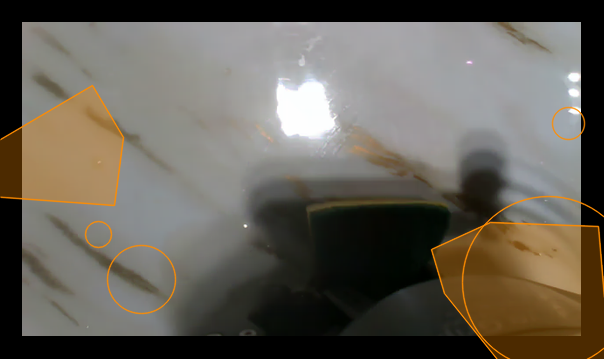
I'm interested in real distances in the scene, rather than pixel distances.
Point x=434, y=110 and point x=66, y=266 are 8.2 inches apart.
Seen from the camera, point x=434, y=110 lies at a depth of 8.2 inches.
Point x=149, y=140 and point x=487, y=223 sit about 7.2 inches from each other.
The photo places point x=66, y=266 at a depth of 8.1 inches.
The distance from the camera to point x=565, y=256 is 8.6 inches.
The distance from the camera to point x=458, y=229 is 8.4 inches.
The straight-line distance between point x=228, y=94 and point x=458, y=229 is 5.6 inches.
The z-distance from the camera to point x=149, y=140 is 8.0 inches.
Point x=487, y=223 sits 8.5 inches from the camera.
